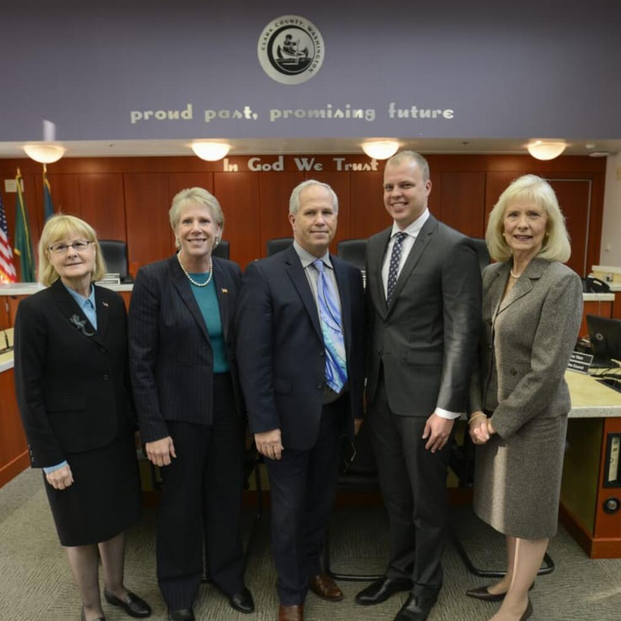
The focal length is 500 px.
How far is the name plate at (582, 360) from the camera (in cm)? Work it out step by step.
Edge pixels: (569, 359), (592, 364)
True size ≈ 12.9 cm
Size in the image = √((592 - 569)² + (364 - 359)²) = 24 px
Distance = focal length · true size / size in the image = 500 · 12.9 / 24 = 268.8 cm
